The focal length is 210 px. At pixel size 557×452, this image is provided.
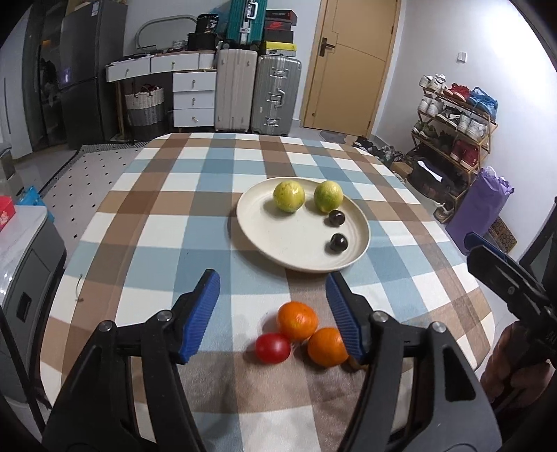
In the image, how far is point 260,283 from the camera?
0.238 m

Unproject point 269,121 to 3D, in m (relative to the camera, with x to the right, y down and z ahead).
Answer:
(-0.021, -0.789, 1.634)

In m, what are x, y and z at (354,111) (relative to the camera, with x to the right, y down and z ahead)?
(0.959, -1.237, 2.151)

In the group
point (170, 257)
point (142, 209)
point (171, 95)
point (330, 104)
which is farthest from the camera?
point (330, 104)

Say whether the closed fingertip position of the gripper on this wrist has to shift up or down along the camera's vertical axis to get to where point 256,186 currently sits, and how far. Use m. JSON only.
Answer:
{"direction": "up", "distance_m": 0.086}

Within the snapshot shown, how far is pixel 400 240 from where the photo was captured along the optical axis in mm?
333

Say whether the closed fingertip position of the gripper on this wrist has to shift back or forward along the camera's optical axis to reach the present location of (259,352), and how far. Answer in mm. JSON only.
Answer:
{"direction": "forward", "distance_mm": 28}

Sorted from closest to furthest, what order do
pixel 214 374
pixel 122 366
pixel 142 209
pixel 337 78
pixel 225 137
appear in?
pixel 122 366
pixel 214 374
pixel 142 209
pixel 225 137
pixel 337 78

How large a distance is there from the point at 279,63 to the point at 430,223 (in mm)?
1531

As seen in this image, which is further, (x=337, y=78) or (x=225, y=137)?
(x=337, y=78)

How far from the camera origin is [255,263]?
0.260m

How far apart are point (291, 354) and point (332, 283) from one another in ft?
0.401

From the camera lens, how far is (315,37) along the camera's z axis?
1535 mm

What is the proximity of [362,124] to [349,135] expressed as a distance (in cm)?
22.5

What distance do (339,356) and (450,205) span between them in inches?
63.69

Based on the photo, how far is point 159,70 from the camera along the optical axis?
3.903ft

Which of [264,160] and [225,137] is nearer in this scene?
[264,160]

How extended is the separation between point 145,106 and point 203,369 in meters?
1.848

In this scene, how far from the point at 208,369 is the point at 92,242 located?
24.0 cm

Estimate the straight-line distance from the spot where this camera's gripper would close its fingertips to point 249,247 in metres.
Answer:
0.149

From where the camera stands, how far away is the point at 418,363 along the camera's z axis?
5.3 cm

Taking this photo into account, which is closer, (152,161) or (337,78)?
(152,161)

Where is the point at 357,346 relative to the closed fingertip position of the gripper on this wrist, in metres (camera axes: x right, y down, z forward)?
(0.032, 0.013, -0.065)

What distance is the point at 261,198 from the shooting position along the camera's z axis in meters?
0.346

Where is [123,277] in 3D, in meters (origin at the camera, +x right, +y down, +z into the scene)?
(-0.180, 0.072, 0.205)

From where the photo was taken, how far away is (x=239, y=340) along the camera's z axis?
7.19 inches

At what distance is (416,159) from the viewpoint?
909 mm
